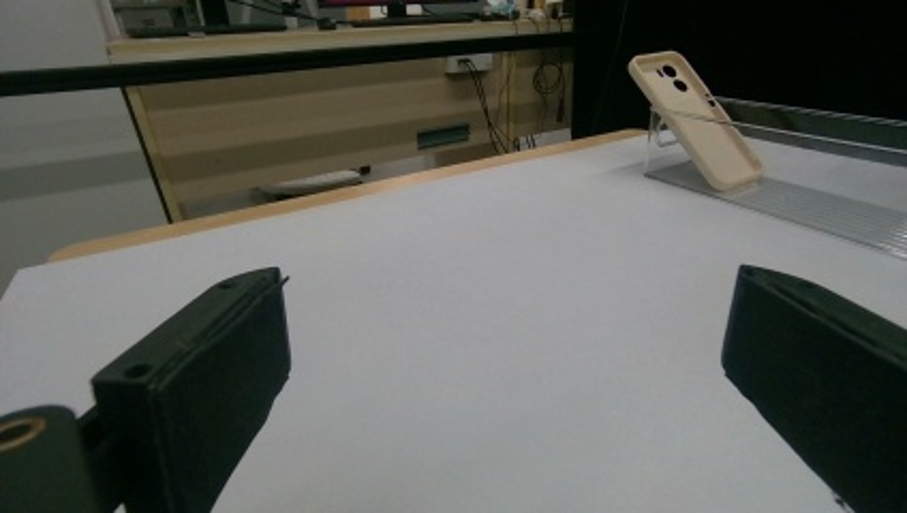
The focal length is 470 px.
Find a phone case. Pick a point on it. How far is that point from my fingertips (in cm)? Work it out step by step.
Where the fingertips would meet: pixel (493, 287), depth: about 11.4 cm
Phone case: pixel (728, 165), depth: about 45.6 cm
Ahead = object depth - fingertip depth = 45.6 - 11.4 = 34.2 cm
Right of the fingertips: about 26.1 cm
Down from the fingertips: about -9.8 cm
Straight-line distance = sqrt(ahead^2 + right^2 + down^2) = sqrt(34.2^2 + 26.1^2 + (-9.8)^2) = 44.1 cm
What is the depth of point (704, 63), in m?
1.17
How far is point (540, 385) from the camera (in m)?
0.23
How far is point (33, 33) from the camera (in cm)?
101.0
